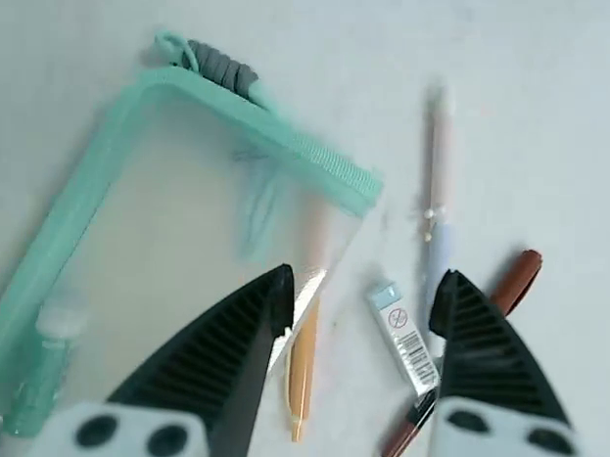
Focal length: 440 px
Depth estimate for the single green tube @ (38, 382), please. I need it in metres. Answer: approx. 0.218 m
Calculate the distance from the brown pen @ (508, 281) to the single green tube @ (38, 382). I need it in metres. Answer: approx. 0.249 m
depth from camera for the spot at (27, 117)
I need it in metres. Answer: approx. 0.222 m
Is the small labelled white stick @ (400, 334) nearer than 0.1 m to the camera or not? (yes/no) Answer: no
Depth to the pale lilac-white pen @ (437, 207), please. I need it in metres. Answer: approx. 0.242 m
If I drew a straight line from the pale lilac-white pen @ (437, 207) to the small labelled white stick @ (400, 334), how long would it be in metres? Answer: approx. 0.072 m
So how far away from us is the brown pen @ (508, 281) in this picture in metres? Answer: approx. 0.246 m
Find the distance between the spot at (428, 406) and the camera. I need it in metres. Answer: approx. 0.240 m
